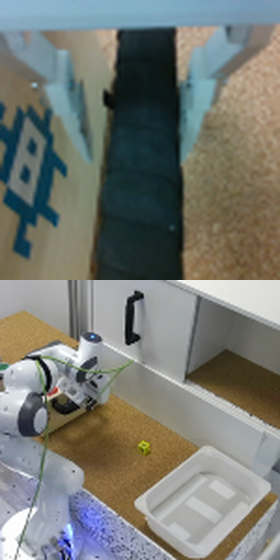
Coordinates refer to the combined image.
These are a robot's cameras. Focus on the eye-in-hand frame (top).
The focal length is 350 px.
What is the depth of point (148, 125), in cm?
13.1
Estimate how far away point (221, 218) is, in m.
0.267
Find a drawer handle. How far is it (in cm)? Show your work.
Position in the image: (141, 168)
Opposite edges: (108, 153), (178, 153)
Span in the image = 178 − 108 = 70 px
Physical span ≈ 2.5 cm
Distance = focal length × physical span ÷ span in the image = 350 × 2.5 ÷ 70 = 12.5 cm
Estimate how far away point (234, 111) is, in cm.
31.8
